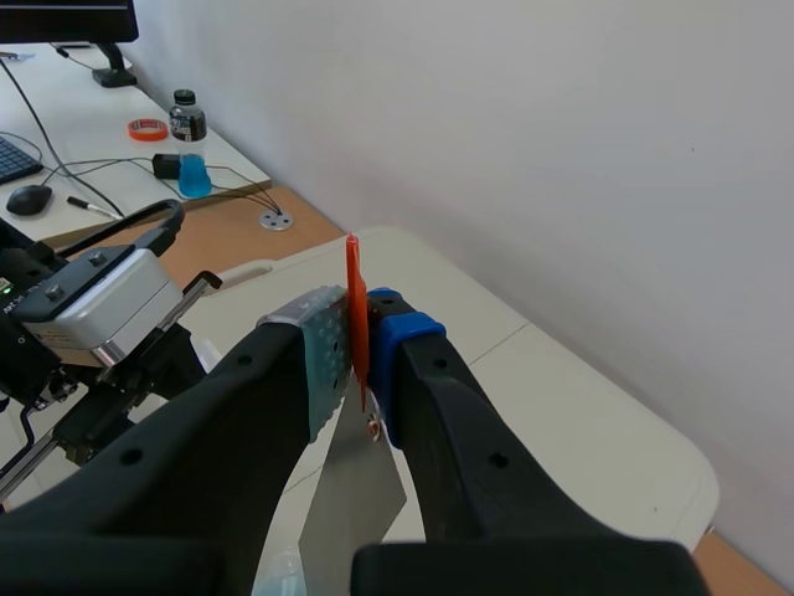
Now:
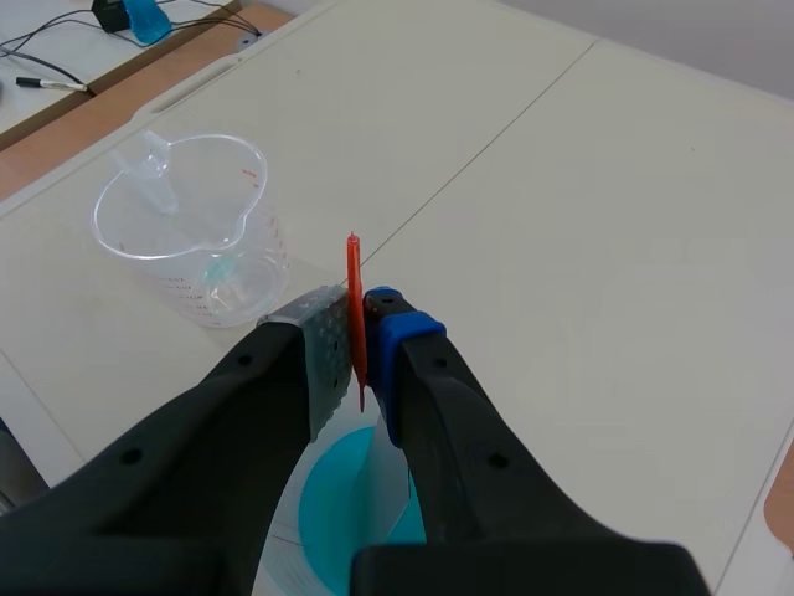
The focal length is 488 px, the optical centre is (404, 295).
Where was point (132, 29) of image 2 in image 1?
[178, 182]
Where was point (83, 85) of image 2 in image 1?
[123, 217]
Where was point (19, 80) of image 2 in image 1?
[70, 198]
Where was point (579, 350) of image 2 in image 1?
hidden
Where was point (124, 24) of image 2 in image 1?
[173, 175]
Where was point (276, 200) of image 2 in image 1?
hidden
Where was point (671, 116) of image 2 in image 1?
[561, 395]
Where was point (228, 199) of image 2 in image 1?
hidden
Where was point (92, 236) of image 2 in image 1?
hidden
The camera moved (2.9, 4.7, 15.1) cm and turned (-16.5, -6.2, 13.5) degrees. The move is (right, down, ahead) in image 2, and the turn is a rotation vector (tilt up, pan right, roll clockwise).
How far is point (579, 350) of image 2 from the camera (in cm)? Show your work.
Match in image 1: hidden, so can't triangulate
Depth by eye ≈ 28.2 cm
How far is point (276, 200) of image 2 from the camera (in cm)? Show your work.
Match in image 1: hidden, so can't triangulate
Depth by eye ≈ 36.4 cm
